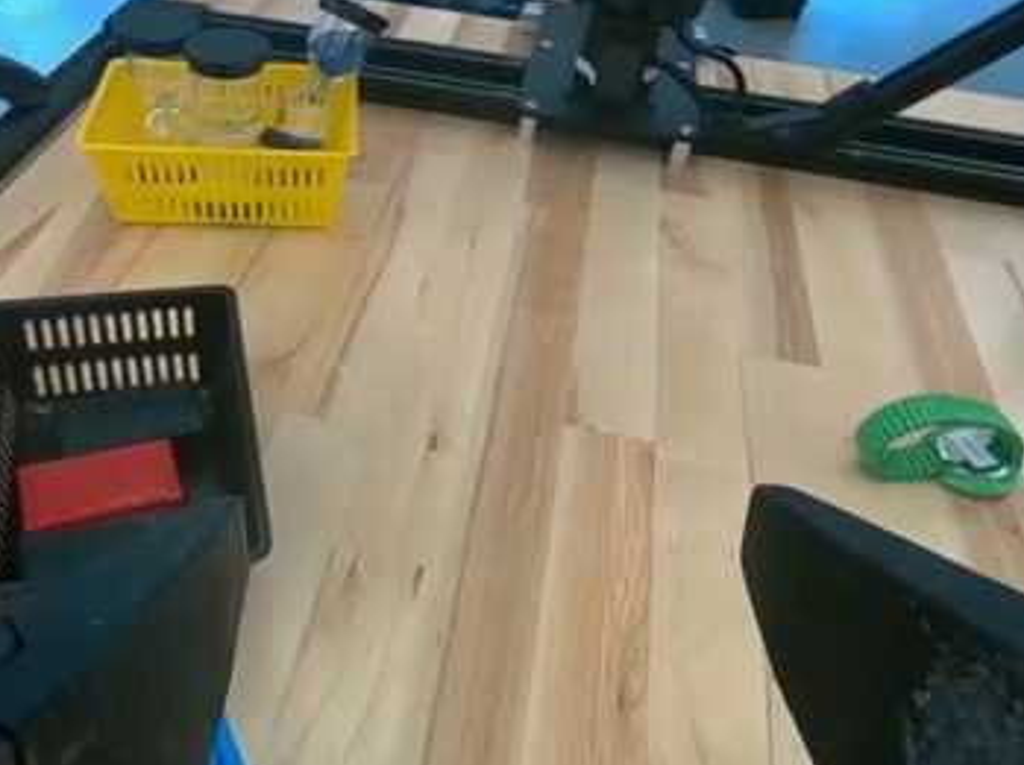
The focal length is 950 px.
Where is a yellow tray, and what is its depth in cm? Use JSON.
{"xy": [168, 183], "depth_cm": 53.2}
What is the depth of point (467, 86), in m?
0.687
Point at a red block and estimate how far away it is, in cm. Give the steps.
Location: (104, 485)
Endpoints: (21, 500), (177, 472)
Size in the image = sqrt((177 - 21)^2 + (500 - 472)^2) = 158 px
Actual size ≈ 6.1 cm
Depth = focal length * actual size / size in the image = 950 * 6.1 / 158 = 36.7 cm
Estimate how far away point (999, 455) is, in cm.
43.8
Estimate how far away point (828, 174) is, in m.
0.658
